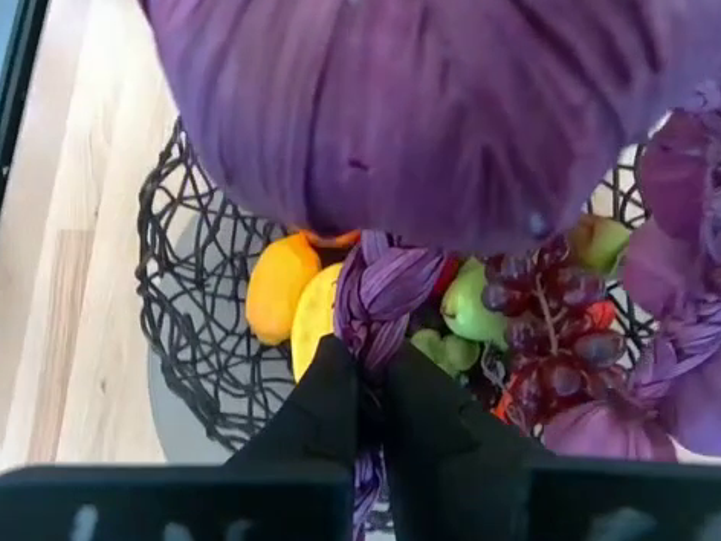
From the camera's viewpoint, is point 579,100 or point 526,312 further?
point 526,312

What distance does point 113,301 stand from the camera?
0.391 m

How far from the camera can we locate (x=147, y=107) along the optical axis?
43.1cm

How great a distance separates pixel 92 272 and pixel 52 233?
0.055 meters

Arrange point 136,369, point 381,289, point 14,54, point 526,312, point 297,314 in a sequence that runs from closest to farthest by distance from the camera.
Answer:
point 381,289, point 526,312, point 297,314, point 136,369, point 14,54

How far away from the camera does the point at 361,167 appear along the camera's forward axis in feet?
0.221

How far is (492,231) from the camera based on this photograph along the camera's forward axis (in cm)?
7.6

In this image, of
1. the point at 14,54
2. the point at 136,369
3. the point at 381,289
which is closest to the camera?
the point at 381,289

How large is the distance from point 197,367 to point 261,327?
2.01 inches

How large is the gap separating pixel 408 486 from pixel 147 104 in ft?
1.478

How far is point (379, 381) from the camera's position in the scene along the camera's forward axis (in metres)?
0.086

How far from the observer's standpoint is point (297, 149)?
0.217 feet

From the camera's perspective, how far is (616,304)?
0.979 feet

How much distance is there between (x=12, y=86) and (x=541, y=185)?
1.752 ft

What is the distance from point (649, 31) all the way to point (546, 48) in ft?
0.045

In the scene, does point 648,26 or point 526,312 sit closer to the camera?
point 648,26

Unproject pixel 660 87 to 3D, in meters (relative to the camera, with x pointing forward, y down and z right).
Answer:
(0.070, -0.024, 0.040)

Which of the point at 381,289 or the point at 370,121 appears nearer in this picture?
the point at 370,121

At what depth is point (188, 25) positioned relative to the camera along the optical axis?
6.3cm

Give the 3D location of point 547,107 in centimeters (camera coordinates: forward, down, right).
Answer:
(6.8, -2.1, 2.4)

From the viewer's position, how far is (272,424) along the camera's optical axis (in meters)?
0.064

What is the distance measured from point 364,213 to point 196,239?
29.9cm

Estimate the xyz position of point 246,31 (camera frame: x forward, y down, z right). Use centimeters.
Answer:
(6.2, -3.1, -1.5)
